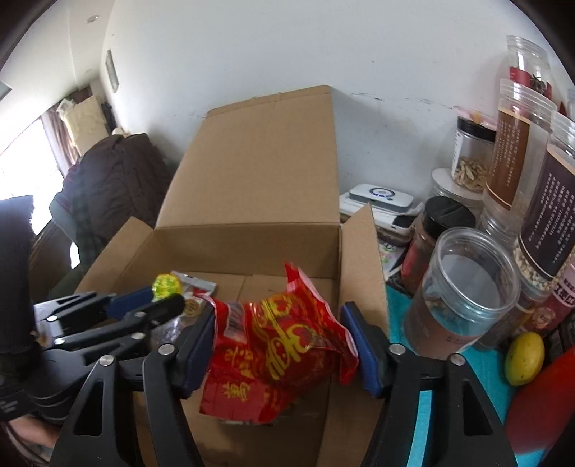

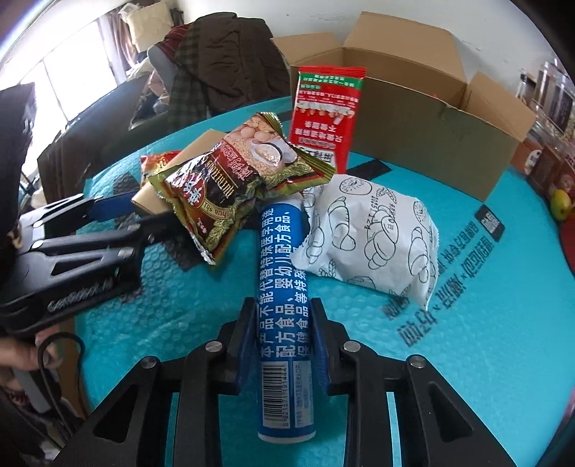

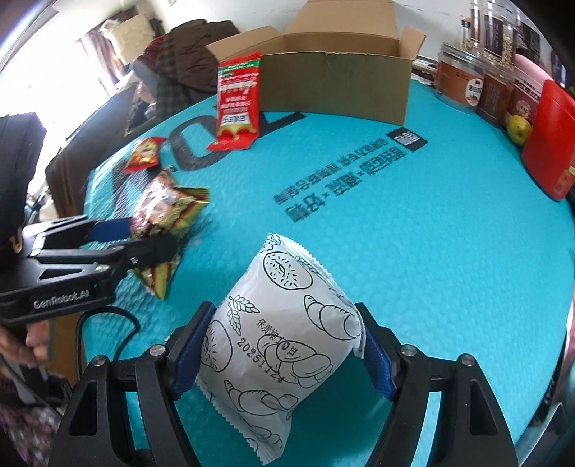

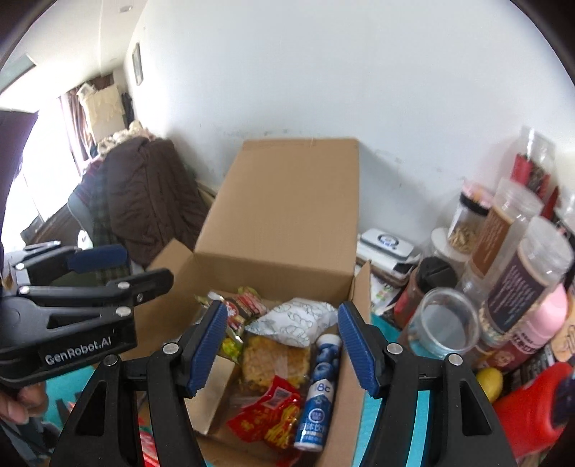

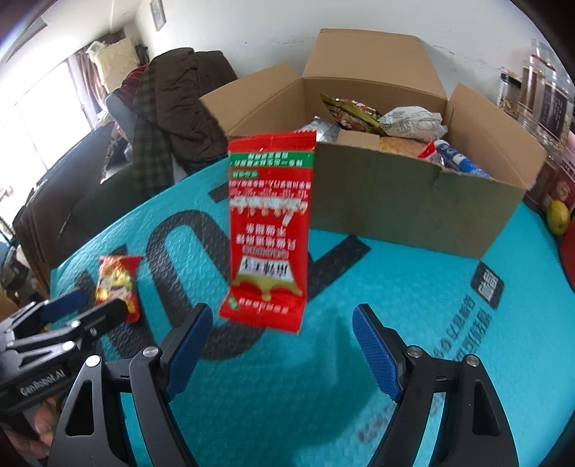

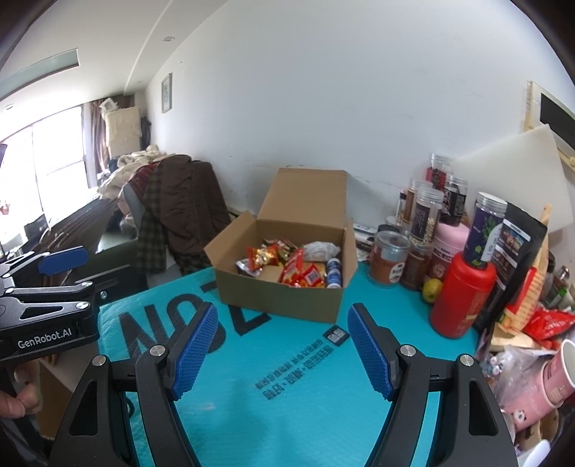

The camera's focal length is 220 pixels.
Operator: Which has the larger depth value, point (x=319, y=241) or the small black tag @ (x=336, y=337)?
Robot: Point (x=319, y=241), by depth.
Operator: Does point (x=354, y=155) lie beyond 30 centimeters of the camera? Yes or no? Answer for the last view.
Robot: yes
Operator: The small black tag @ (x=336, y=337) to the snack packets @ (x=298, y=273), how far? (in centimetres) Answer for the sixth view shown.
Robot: Around 13.7 centimeters, point to point.
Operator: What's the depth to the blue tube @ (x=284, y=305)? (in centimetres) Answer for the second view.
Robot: The camera is 10.0 centimeters from the blue tube @ (x=284, y=305).
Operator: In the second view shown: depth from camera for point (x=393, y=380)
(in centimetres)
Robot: Somewhere near 6.0 centimeters.
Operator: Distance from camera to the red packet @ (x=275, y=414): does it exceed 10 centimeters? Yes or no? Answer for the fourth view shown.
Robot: yes
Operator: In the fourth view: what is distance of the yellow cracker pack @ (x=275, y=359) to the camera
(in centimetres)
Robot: Estimated at 24.0 centimeters.
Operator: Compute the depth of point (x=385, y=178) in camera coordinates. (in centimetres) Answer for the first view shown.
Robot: I'd estimate 32.2 centimeters.
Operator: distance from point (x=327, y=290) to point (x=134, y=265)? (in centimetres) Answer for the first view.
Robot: 23.4 centimeters or so.
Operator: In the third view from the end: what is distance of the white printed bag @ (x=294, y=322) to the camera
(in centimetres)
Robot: 23.5 centimeters or so.
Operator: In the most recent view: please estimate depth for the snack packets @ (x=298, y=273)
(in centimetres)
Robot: About 41.6 centimeters.
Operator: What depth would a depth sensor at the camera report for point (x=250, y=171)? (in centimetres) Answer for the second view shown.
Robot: Its depth is about 10.9 centimeters.
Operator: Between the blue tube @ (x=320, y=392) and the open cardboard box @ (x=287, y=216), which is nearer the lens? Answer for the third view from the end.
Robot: Looks like the blue tube.
